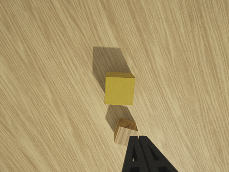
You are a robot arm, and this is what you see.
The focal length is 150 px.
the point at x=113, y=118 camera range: 22 cm.
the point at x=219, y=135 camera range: 23 cm.
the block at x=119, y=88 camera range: 17 cm.
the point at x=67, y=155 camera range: 24 cm.
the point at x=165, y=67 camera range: 20 cm.
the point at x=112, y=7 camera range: 18 cm.
